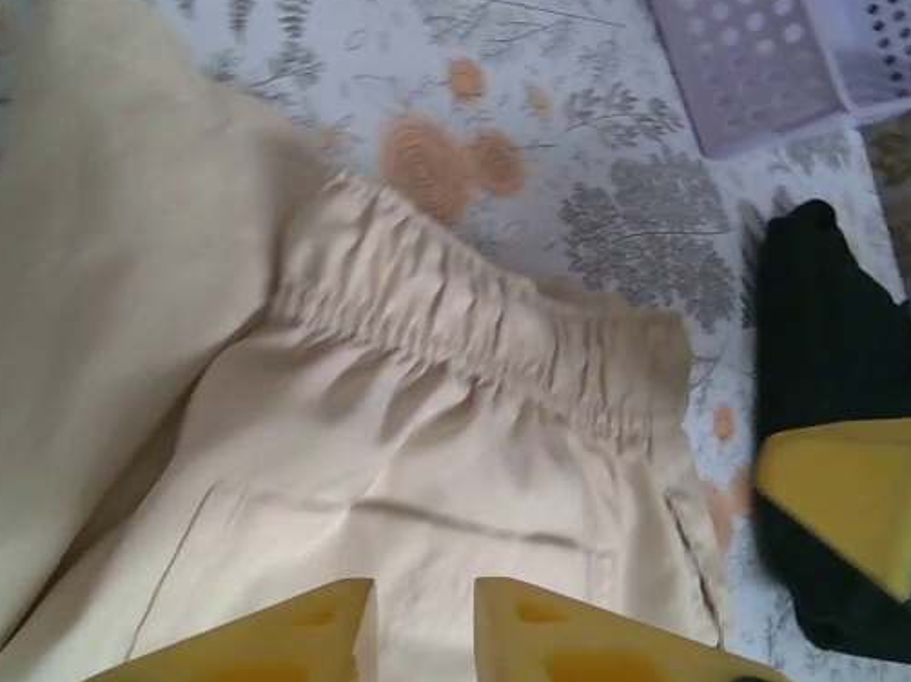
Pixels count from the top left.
The horizontal direction the beige cloth at pixel (x=411, y=421) must move in the image to reach the fabric at pixel (x=846, y=354) is right.
Camera depth of the beige cloth at pixel (x=411, y=421) relative to the fabric at pixel (x=846, y=354): closer.
